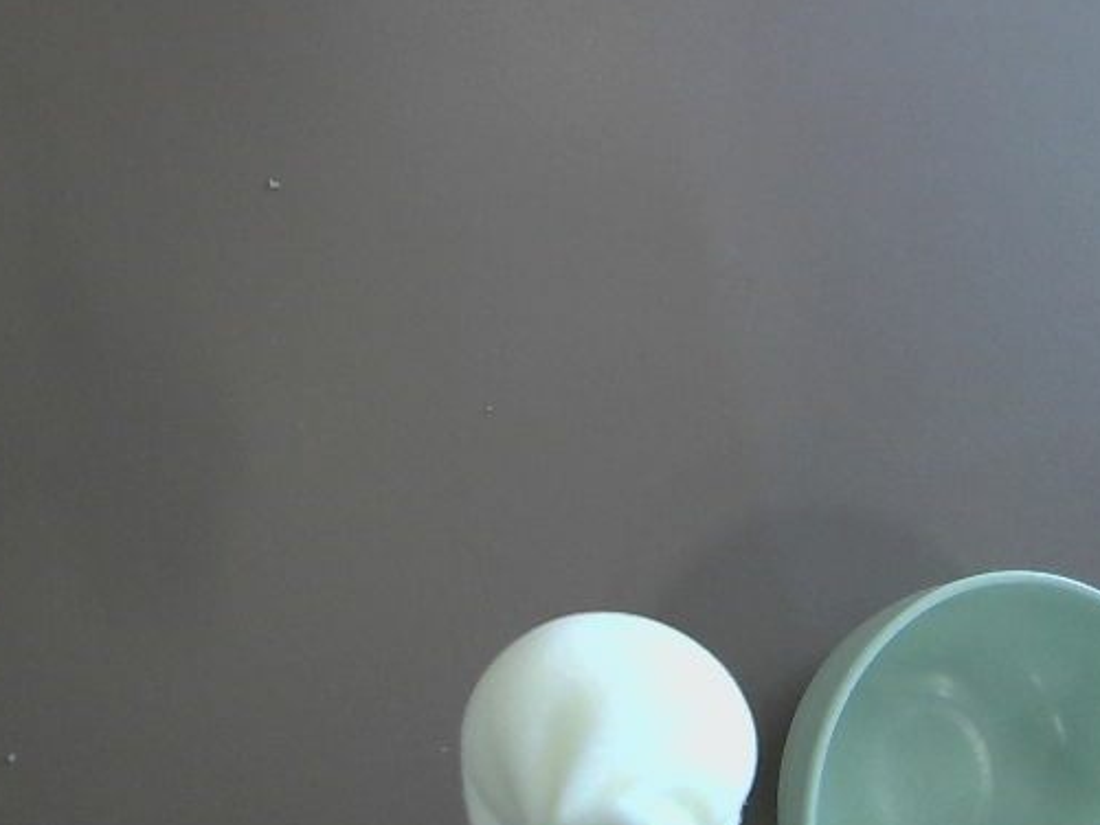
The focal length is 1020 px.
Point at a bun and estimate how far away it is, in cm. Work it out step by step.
Position in the image: (611, 727)
Edge pixels: (462, 735), (756, 735)
Size in pixels = 756 - 462 = 294 px
Real size ~ 3.7 cm
Distance from the camera = focal length * real size / size in pixels = 1020 * 3.7 / 294 = 12.8 cm
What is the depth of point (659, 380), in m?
0.33
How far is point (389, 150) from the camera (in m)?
0.32
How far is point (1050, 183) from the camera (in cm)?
37.6
